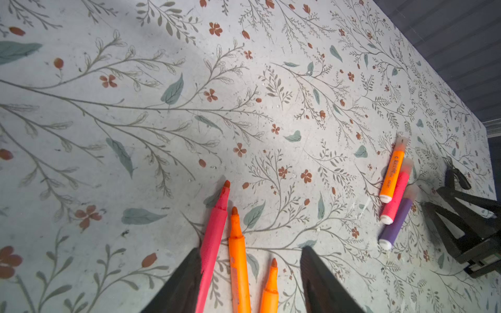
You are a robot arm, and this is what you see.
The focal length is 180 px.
> State whether the translucent pen cap at pixel column 411, row 191 appears left or right of the gripper. Tell me briefly.
For the translucent pen cap at pixel column 411, row 191, it's right.
> Does the robot need to move its hand up or down, as its camera sees things, to point at the orange pen at pixel column 240, row 294? Tell me briefly.
The gripper should go down.
> Tell me the along-axis distance from the gripper's tips to the translucent pen cap at pixel column 411, row 191. In cm, please. Tell me briefly.
17.5 centimeters or so.
> sideways offset the orange pen at pixel column 240, row 294 vs gripper
In cm, please. Tell me briefly.
0.8 centimeters to the left or so.
> Operator check: the pink pen at pixel column 209, row 249 left or right of TCP? Tell me briefly.
That's left.
> How far must you still advance to be level with the pink pen at pixel column 209, row 249, in cm? Tell me briefly.
3.8 centimeters ahead.
